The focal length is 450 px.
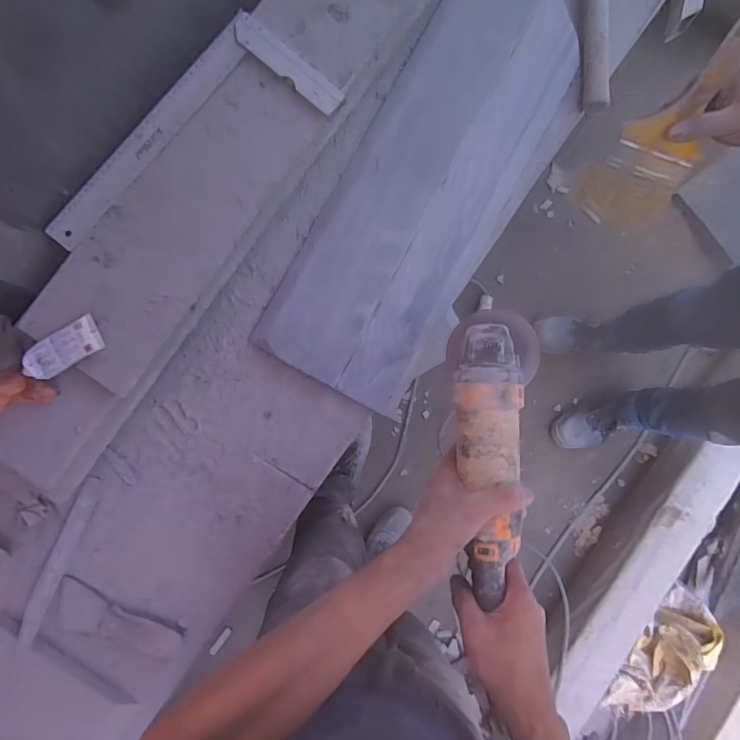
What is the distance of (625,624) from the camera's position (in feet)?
3.785

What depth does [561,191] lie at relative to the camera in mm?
1405

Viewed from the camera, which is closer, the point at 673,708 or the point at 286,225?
the point at 286,225

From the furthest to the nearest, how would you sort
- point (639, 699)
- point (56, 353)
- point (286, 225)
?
point (639, 699)
point (286, 225)
point (56, 353)

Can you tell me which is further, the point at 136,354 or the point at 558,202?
the point at 558,202

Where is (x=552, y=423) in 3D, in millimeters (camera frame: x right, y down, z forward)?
(560, 163, 1374)

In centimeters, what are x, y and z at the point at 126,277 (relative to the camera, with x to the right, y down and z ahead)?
(-28.9, -11.0, 53.2)

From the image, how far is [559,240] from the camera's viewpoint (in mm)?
1462

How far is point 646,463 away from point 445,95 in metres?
1.208

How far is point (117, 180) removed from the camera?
0.532m

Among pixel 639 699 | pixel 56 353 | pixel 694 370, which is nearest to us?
pixel 56 353

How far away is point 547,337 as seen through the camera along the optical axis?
1.327 meters

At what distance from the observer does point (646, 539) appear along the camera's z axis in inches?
45.46

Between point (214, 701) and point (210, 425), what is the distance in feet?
1.126

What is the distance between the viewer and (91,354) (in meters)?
0.515

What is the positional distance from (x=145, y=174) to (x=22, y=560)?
524 millimetres

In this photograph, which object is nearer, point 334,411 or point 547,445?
point 334,411

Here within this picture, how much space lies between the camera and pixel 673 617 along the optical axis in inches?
45.79

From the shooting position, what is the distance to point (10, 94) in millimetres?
411

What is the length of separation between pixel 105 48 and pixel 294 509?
1.844ft

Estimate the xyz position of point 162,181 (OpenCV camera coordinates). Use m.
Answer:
(-0.250, -0.227, 0.541)

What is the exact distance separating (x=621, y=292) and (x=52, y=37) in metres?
1.525

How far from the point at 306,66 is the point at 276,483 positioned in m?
0.524
